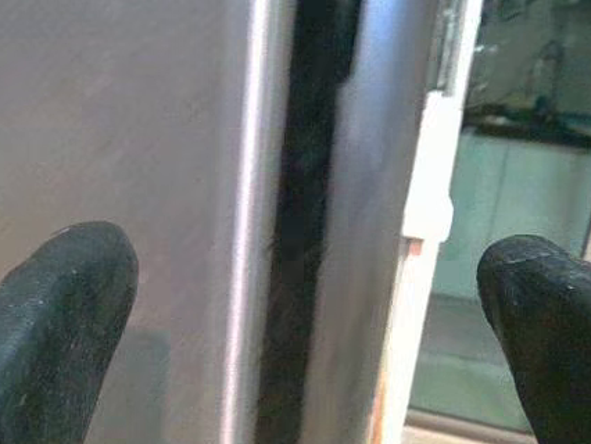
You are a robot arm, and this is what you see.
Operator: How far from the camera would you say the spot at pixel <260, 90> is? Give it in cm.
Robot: 11.3
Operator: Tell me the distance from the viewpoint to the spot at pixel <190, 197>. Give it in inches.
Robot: 4.9
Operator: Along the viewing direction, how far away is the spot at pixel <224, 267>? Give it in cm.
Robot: 12.9
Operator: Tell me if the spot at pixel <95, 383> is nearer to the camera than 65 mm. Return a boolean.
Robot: False
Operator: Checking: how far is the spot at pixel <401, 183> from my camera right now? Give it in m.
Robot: 0.135
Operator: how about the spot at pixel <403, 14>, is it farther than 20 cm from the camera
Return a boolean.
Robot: False
